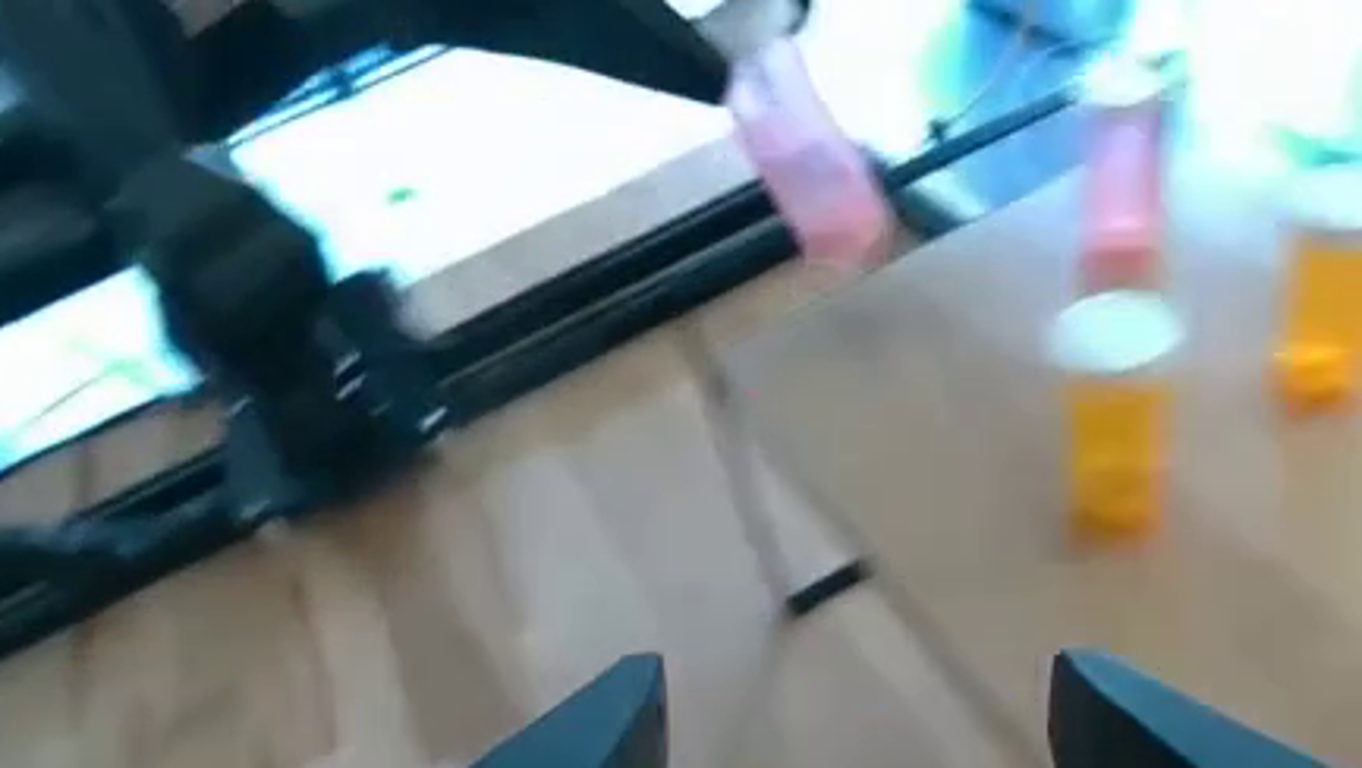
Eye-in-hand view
Operator: Trimming the picture from its left side, which would disappear sooner: the pink bottle @ (x=809, y=165) or the white cap @ (x=1118, y=332)?
1) the pink bottle
2) the white cap
Robot: 1) the pink bottle
Operator: To keep the white cap @ (x=1118, y=332) from colliding with the pink bottle @ (x=809, y=165), which sideways direction in the image should it not be moved, left or right?
1) right
2) left
Robot: 2) left
